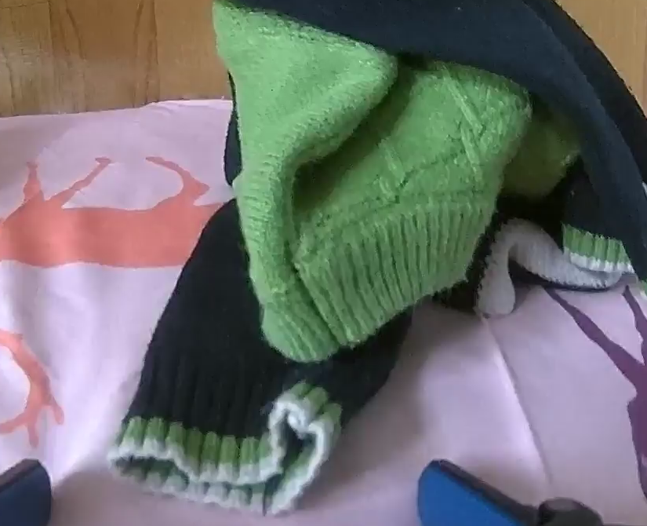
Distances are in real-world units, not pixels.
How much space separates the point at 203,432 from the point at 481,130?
0.385ft

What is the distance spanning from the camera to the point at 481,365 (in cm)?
19.3

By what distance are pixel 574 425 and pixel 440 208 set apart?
0.08 meters

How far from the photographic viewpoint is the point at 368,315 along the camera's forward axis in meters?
0.16

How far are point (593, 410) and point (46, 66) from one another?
0.48 meters

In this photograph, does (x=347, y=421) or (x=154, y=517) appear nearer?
(x=154, y=517)

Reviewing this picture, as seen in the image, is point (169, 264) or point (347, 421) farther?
point (169, 264)

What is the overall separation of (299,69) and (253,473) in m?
0.12

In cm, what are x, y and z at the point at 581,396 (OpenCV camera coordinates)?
(9.0, 4.2, 18.5)

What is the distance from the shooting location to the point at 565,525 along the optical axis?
0.09 metres

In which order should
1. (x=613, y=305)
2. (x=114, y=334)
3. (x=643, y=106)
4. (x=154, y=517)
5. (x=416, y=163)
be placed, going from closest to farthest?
1. (x=154, y=517)
2. (x=416, y=163)
3. (x=114, y=334)
4. (x=613, y=305)
5. (x=643, y=106)

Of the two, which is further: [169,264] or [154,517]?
[169,264]

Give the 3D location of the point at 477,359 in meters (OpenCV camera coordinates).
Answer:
(0.053, 0.032, 0.196)

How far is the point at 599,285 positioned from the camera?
23.3 centimetres

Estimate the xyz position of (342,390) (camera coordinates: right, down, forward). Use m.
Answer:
(0.006, 0.035, 0.162)

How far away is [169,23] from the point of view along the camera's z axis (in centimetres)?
45.5

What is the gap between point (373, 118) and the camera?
0.550 feet

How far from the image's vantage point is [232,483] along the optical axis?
14.0cm

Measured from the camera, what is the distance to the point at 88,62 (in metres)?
0.46

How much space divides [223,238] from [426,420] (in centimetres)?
11.2

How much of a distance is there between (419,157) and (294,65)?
4.7 cm

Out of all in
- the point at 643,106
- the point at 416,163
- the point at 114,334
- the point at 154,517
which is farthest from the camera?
the point at 643,106

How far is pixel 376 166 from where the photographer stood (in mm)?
161
